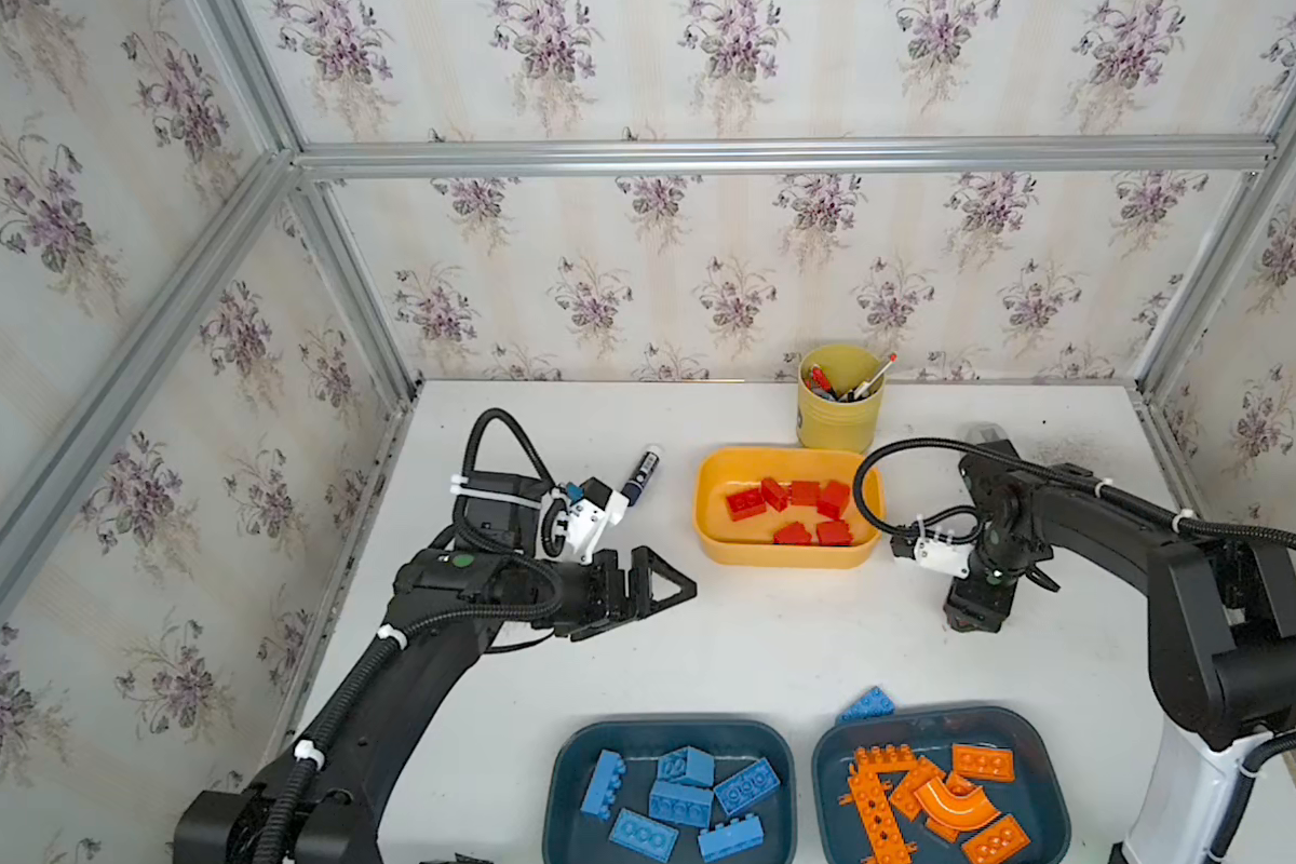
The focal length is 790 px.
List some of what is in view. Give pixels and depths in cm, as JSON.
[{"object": "blue long lego brick", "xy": [674, 801], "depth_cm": 80.6}, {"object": "orange flat lego", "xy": [993, 846], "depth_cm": 79.7}, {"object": "large blue lego block", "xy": [757, 779], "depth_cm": 83.1}, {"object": "red lego brick", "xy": [744, 505], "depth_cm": 106.3}, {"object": "blue lego brick", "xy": [739, 835], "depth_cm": 78.5}, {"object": "blue lego brick flat", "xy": [609, 770], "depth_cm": 82.2}]
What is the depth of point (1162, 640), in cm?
55.1
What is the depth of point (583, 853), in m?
0.797
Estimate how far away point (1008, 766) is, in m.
0.848
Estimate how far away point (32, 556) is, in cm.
58.3
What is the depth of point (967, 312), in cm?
119.9
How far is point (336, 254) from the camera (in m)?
1.045
